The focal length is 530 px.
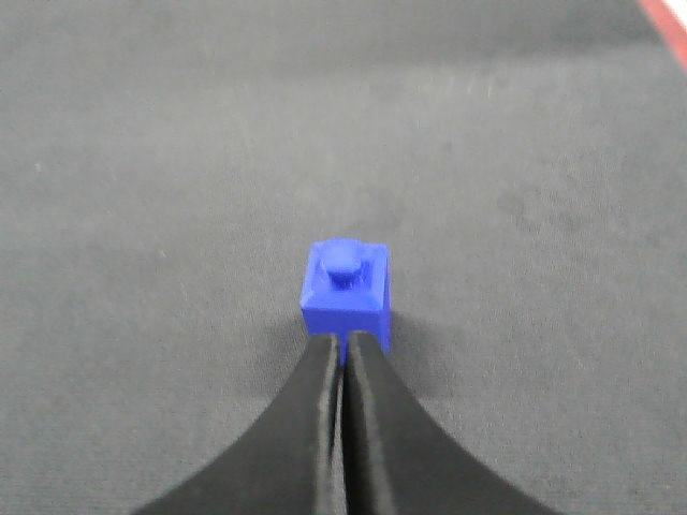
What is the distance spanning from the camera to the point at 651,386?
0.315 meters

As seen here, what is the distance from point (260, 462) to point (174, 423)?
28.4cm

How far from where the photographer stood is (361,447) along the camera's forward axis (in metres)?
0.079

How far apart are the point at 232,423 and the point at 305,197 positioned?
0.192 metres

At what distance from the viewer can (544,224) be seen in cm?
40.1

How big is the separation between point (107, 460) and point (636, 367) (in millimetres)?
318

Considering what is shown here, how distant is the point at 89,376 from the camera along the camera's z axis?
1.153ft

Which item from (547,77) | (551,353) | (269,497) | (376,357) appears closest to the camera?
(269,497)

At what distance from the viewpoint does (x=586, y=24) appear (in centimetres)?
57.9

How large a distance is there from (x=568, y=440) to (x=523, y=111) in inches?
11.94

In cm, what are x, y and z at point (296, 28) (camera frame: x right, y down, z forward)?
(-5.7, -25.0, 63.1)

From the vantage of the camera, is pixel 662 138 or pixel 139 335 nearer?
pixel 139 335

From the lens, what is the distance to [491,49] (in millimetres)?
565

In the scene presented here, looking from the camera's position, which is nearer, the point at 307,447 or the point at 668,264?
the point at 307,447

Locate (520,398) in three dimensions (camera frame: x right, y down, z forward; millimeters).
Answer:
(103, 94, 317)

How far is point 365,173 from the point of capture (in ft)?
1.495

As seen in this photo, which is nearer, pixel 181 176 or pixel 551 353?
pixel 551 353

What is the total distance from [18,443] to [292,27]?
503 mm

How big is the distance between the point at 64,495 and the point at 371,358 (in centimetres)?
28.5

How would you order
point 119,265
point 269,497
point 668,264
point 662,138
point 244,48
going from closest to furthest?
1. point 269,497
2. point 668,264
3. point 119,265
4. point 662,138
5. point 244,48

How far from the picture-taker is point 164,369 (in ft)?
1.147

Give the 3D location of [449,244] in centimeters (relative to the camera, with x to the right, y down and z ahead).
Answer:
(7.8, 0.3, 39.7)

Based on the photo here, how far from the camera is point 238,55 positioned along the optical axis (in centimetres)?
60.1
